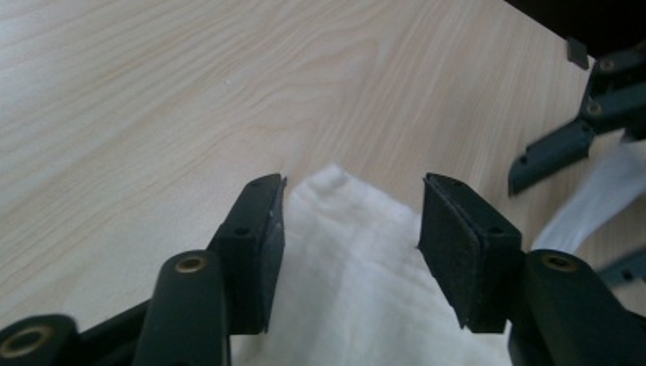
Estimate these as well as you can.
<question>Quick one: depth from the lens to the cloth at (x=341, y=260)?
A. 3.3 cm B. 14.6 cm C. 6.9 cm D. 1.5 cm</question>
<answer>B</answer>
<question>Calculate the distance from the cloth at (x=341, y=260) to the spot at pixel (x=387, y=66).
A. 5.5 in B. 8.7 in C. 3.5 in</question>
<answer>A</answer>
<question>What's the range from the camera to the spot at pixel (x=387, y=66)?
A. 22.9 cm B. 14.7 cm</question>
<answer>A</answer>
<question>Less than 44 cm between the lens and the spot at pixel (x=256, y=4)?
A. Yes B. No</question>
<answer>A</answer>
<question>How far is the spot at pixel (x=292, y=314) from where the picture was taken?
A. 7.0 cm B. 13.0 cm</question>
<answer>B</answer>
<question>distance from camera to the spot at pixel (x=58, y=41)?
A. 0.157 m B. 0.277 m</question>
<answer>A</answer>
